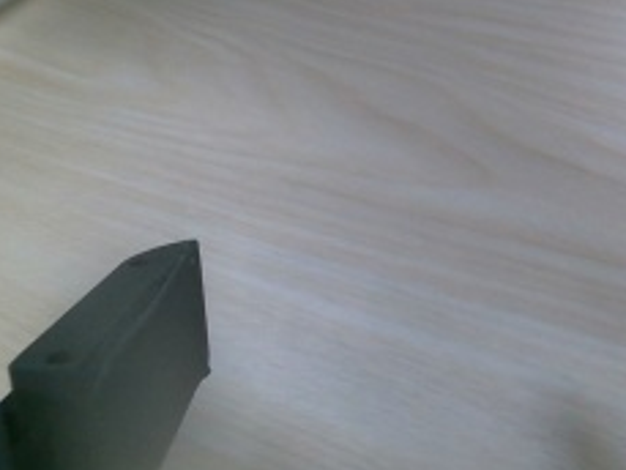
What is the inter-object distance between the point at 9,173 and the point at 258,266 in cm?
8.2

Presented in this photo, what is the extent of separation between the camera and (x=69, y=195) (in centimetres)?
17.2

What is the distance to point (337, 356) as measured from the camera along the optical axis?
136mm

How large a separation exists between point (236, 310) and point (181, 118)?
0.220 ft

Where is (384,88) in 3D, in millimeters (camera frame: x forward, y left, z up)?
(179, -22, 44)

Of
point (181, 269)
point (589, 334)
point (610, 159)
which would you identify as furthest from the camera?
point (610, 159)

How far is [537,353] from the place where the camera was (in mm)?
130

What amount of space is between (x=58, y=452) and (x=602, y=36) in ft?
0.608

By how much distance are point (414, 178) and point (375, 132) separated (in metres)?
0.020

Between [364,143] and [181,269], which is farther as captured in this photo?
[364,143]

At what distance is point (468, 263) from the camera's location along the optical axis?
5.66 inches

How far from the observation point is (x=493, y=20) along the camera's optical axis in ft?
0.621

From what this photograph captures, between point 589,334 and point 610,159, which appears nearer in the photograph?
point 589,334

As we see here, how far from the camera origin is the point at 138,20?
21.0 centimetres

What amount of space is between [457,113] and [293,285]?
0.071 metres

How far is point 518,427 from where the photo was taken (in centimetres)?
12.2

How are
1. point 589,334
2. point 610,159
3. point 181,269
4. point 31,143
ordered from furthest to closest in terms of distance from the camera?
point 31,143, point 610,159, point 589,334, point 181,269

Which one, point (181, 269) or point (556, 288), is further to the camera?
point (556, 288)

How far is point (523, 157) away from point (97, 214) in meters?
0.117

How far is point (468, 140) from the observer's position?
164 millimetres

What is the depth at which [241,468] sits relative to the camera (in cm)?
12.6

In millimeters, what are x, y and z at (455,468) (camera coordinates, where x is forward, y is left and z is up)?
(120, -29, -48)

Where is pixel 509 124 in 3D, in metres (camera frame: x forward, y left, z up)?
(0.165, -0.057, 0.032)
